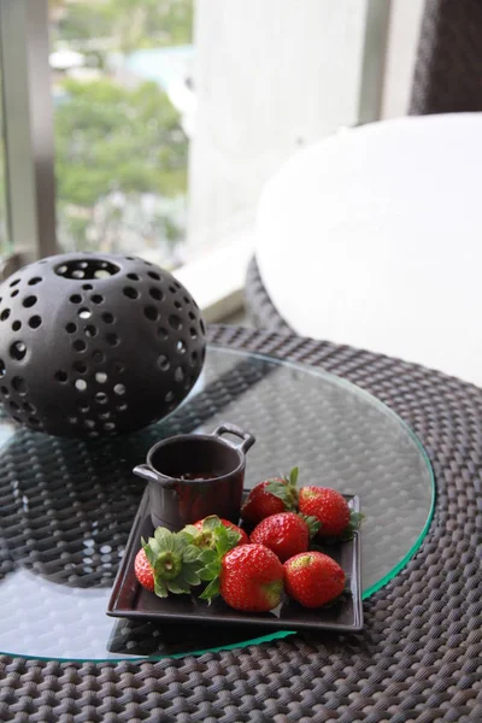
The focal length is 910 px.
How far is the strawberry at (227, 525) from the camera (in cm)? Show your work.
Endpoints: (196, 521), (249, 540)
Actual size ≈ 4.3 cm
Size in the image = √((249 - 196)² + (540 - 521)²) = 56 px
Distance from the camera = focal length · actual size / size in the image = 910 · 4.3 / 56 = 69.9 cm
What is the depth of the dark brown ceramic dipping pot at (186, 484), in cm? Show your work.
Endpoints: (132, 471), (245, 471)
Actual size ≈ 9.7 cm
Size in the image = 245 - 132 = 113 px
Distance from the camera = focal length · actual size / size in the image = 910 · 9.7 / 113 = 78.1 cm
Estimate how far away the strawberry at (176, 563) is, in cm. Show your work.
Endpoints: (165, 528), (165, 598)
Actual size ≈ 5.3 cm
Size in the image = 598 - 528 = 70 px
Distance from the camera = focal length · actual size / size in the image = 910 · 5.3 / 70 = 68.9 cm
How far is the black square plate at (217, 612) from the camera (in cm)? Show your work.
Endpoints: (122, 557), (362, 587)
Actual size ≈ 18.7 cm
Size in the image = √((362 - 122)² + (587 - 557)²) = 242 px
Distance from the camera = focal length · actual size / size in the image = 910 · 18.7 / 242 = 70.3 cm
